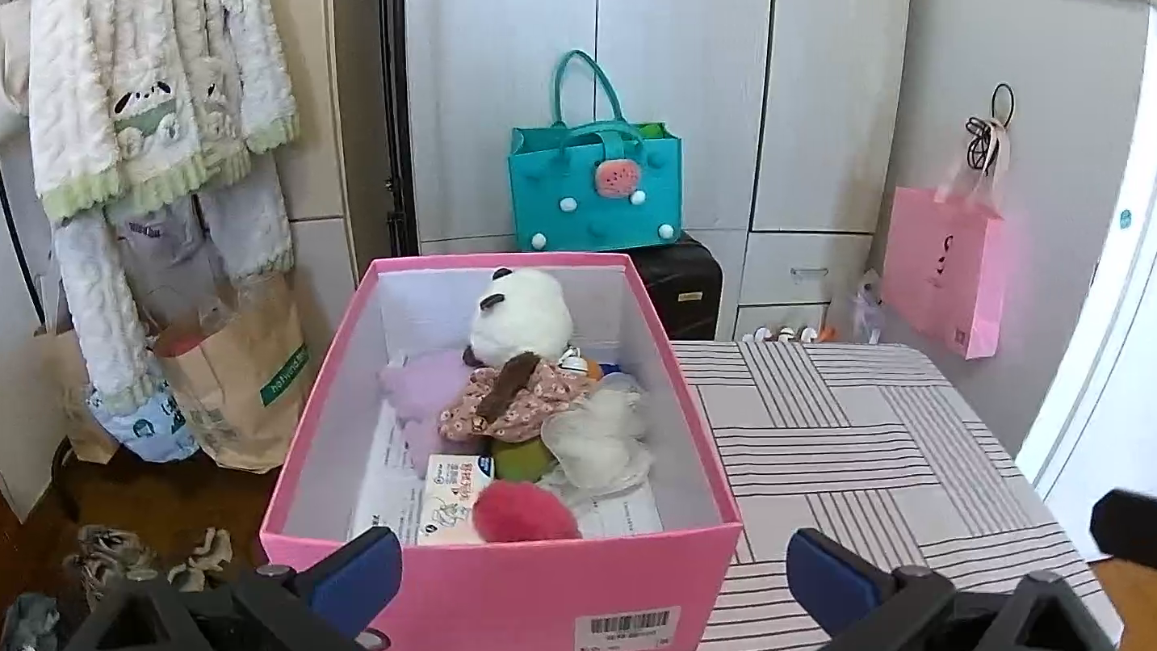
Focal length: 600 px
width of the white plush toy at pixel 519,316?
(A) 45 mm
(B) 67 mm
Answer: B
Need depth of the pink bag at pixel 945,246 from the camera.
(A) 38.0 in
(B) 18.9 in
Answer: A
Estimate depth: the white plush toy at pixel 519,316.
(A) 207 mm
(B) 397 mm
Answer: B
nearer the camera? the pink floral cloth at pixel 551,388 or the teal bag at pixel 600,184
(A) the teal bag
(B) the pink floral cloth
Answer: B
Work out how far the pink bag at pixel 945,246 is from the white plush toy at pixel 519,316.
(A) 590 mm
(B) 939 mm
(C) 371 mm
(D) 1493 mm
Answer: B
